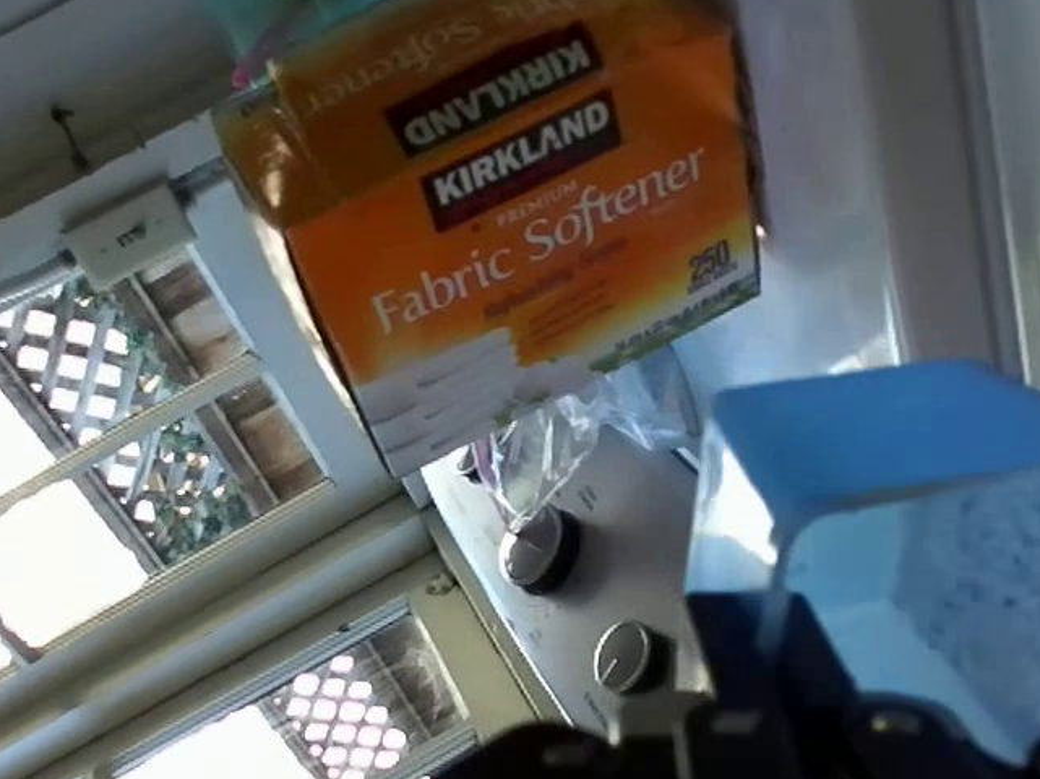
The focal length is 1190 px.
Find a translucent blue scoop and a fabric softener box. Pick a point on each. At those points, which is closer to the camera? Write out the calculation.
Translucent blue scoop: at (922, 432), depth ≈ 16.5 cm
Fabric softener box: at (534, 211), depth ≈ 45.1 cm
Depths: 16.5 < 45.1
Answer: translucent blue scoop
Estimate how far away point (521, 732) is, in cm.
12.2
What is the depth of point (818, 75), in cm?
40.8
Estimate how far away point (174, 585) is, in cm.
148.8
